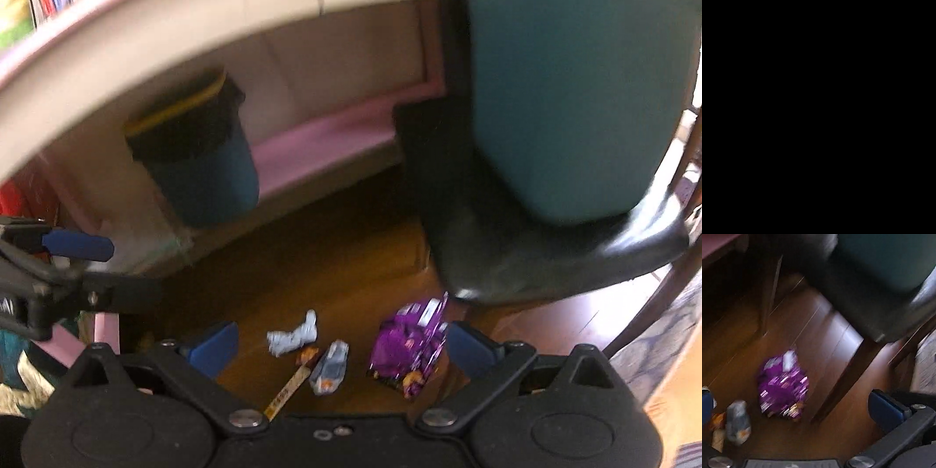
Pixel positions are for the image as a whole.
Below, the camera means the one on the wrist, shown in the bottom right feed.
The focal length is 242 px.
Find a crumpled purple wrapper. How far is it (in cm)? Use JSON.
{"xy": [783, 384], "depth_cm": 68.1}
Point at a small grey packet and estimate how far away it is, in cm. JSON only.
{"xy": [737, 421], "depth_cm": 62.4}
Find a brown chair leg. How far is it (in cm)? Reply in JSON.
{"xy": [845, 377], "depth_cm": 49.8}
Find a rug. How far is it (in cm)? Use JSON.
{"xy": [934, 376], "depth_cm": 48.7}
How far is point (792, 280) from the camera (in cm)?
106.0
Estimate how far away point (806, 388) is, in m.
0.702
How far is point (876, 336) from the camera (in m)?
0.350
